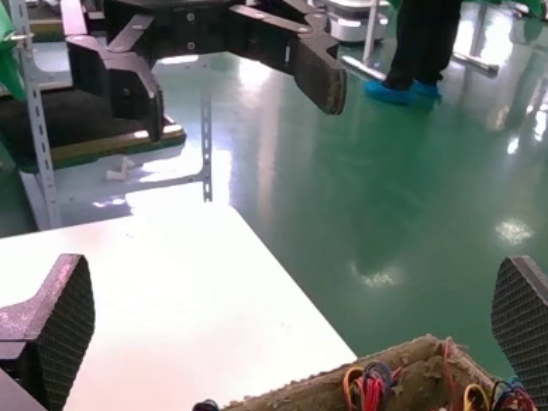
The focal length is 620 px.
**Question:** What depth would a depth sensor at the camera report for the white table @ 116,297? [m]
**Answer:** The white table @ 116,297 sits 0.89 m from the camera.

**Question:** I need to know which is nearer the camera, the spot at pixel 538,48 or the spot at pixel 288,214.
**Answer:** Between the spot at pixel 538,48 and the spot at pixel 288,214, the one closer to the camera is the spot at pixel 288,214.

**Question:** Give me the depth of the spot at pixel 447,23. [m]
**Answer:** The distance from the camera to the spot at pixel 447,23 is 3.06 m.

**Question:** Give the depth of the spot at pixel 438,280 relative to the camera. [m]
**Answer:** The spot at pixel 438,280 is at a depth of 1.94 m.

**Question:** What's the z-distance of the spot at pixel 413,217 from the camera? [m]
**Answer:** Judging by eye, the spot at pixel 413,217 is 2.26 m from the camera.

